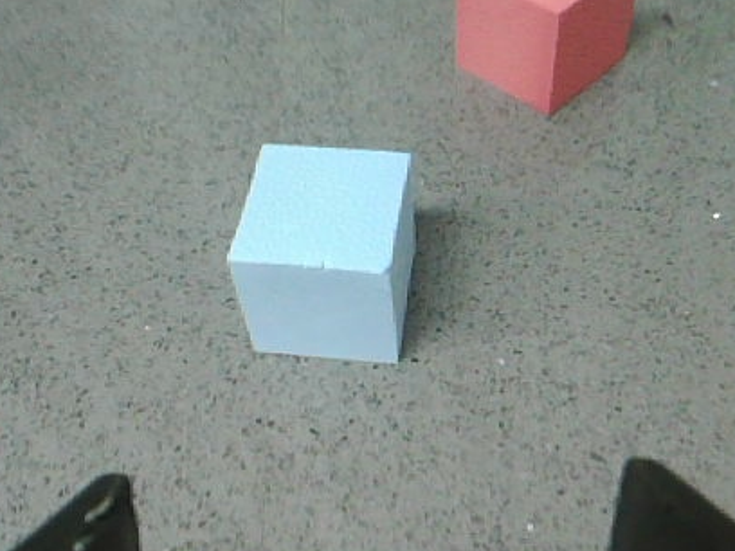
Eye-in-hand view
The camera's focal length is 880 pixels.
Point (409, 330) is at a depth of 14.3 in.
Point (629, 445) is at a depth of 12.7 in.
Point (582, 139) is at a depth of 16.5 in.
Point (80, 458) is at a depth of 13.3 in.
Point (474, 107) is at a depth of 17.3 in.
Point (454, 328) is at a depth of 14.2 in.
